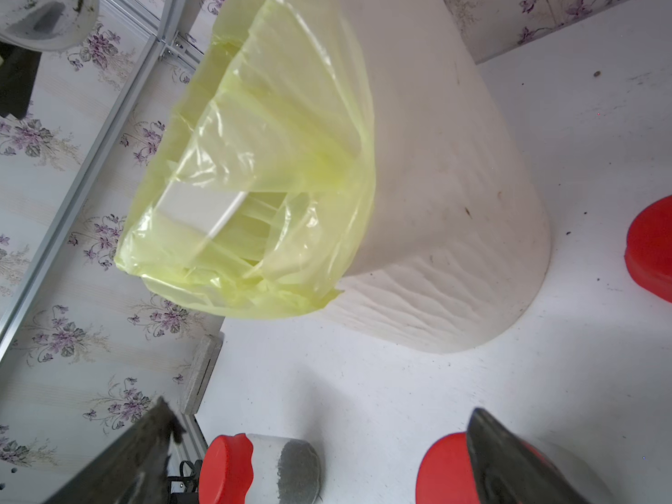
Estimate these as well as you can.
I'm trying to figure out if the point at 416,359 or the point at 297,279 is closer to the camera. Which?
point at 297,279
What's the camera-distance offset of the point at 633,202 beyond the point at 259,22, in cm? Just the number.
17.1
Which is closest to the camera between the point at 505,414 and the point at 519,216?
point at 519,216
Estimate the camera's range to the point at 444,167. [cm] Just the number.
16.8
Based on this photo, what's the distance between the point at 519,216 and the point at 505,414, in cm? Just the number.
15.8
